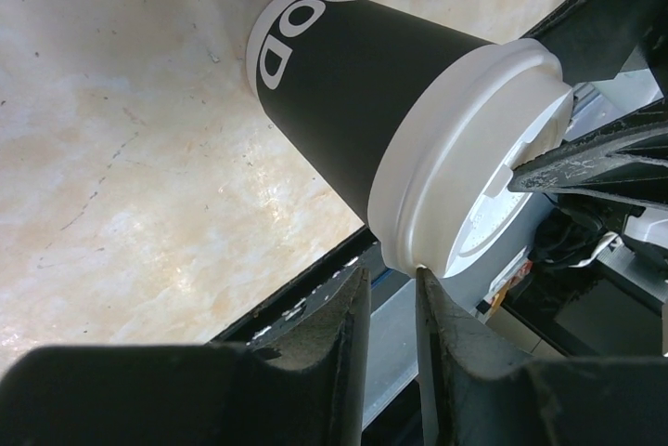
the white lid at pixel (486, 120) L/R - right
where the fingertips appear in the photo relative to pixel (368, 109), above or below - below
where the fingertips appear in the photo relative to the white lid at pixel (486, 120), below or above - below
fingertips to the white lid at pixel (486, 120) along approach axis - 0.5 in
